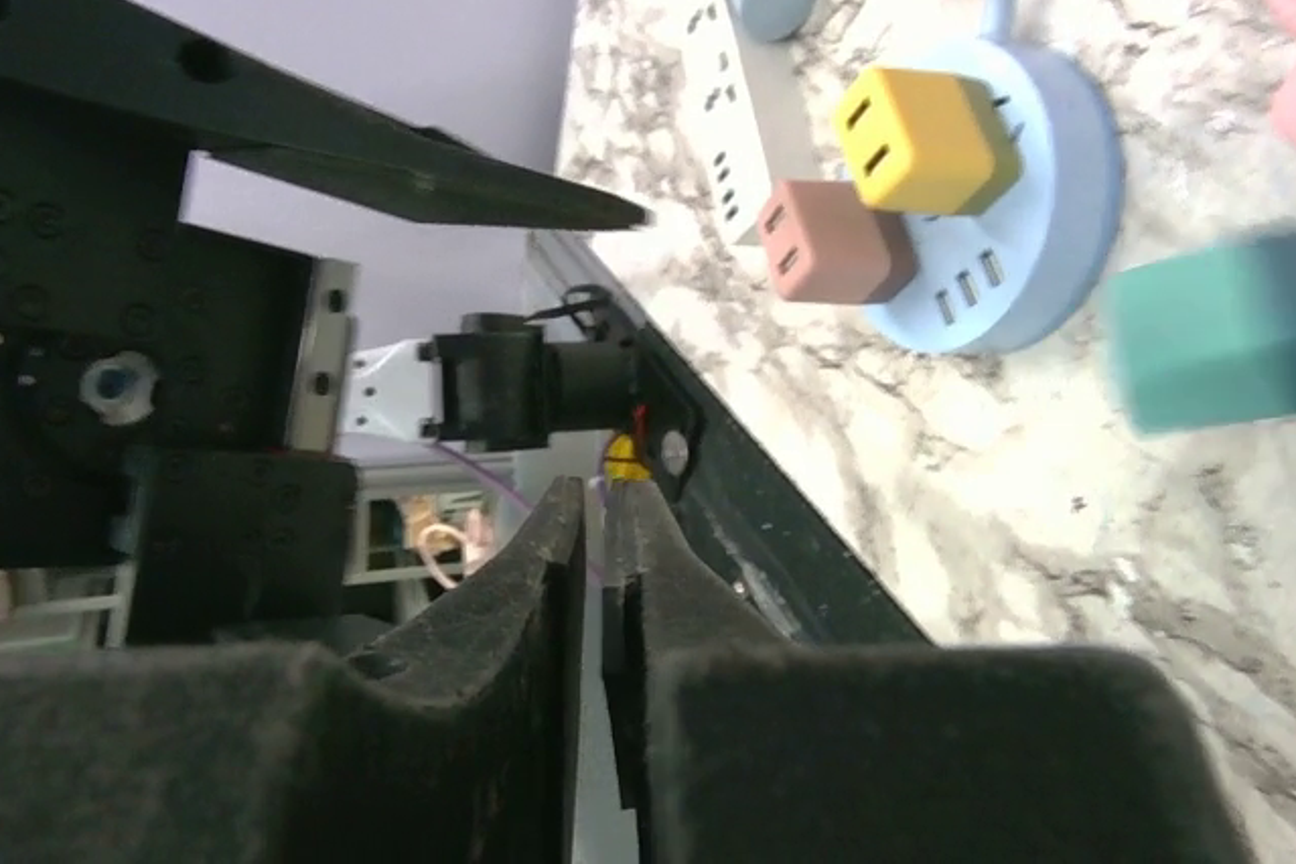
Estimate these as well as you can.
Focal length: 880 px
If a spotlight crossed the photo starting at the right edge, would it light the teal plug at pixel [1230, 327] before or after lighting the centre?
Before

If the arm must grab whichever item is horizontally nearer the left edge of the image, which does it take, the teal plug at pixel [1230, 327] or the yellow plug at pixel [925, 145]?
The yellow plug

